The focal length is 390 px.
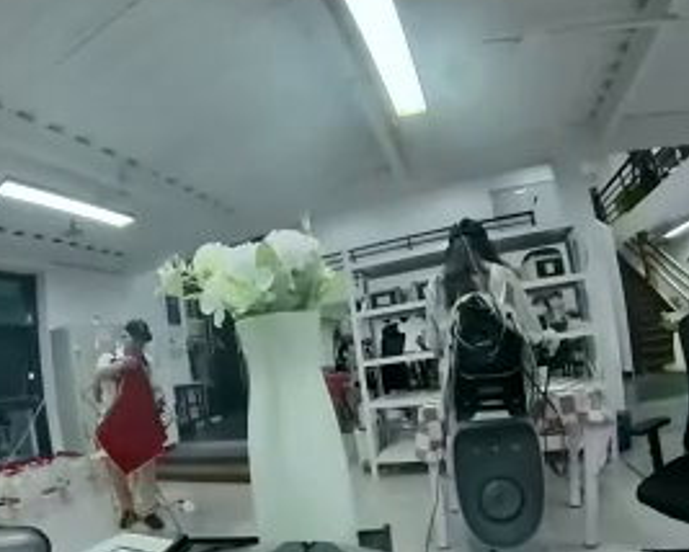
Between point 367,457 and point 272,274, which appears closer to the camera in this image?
point 272,274

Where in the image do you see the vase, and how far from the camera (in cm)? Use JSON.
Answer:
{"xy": [298, 424], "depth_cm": 29.2}

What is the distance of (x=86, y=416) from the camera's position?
324.7 cm

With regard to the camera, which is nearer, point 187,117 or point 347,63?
point 347,63

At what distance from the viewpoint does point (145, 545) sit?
1.570 feet

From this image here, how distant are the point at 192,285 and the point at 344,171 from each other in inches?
148.27

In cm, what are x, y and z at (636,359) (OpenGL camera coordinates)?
(376.7, -91.2, -434.0)

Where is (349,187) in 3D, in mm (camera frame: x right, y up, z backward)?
(58, 957, -4236)

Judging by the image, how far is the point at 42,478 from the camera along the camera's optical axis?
2.630 m

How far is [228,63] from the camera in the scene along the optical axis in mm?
2284

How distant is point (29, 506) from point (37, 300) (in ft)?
7.823

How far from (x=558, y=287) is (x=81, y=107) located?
3.838 metres

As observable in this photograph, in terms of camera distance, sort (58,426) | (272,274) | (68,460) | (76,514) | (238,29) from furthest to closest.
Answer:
(58,426) → (68,460) → (76,514) → (238,29) → (272,274)

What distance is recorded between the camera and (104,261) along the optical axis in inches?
176.43

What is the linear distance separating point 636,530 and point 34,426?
5227mm

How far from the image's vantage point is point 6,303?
11.425 feet

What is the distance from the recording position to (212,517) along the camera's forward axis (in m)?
2.464

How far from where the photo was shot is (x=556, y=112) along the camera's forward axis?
10.748 ft
